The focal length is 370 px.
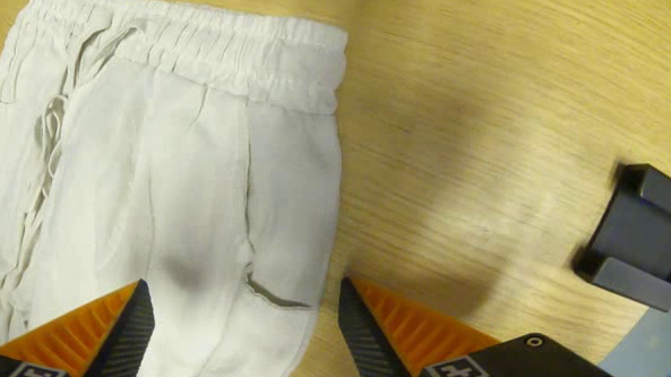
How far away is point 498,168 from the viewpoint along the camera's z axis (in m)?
0.141

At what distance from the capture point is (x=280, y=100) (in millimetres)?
153

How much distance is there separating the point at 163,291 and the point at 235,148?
9.2 cm

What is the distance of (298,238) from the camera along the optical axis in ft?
0.513

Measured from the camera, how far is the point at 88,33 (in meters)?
0.176

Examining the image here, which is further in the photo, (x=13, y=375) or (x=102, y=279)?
(x=102, y=279)

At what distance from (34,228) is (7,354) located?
18.4cm

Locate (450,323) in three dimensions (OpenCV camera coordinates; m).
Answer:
(0.043, 0.054, 0.117)

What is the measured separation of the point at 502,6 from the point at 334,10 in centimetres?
8.2

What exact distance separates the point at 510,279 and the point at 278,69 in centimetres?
14.9

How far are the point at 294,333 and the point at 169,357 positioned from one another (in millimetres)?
77

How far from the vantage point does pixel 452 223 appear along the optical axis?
0.482ft

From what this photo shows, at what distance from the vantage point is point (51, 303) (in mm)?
185

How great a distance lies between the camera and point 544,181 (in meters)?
0.137

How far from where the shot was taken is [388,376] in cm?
9.4

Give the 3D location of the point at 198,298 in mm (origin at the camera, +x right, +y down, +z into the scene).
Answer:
(-63, 63, 162)

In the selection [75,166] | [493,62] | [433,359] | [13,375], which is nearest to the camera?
[13,375]

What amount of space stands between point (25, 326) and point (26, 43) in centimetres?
28.7

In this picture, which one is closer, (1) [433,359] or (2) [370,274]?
(1) [433,359]

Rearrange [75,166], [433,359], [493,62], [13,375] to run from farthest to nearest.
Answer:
[75,166] → [493,62] → [433,359] → [13,375]

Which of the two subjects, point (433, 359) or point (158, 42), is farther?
point (158, 42)

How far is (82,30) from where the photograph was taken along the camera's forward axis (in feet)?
0.586

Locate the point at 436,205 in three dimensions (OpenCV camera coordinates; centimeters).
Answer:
(4.2, 0.9, 14.8)
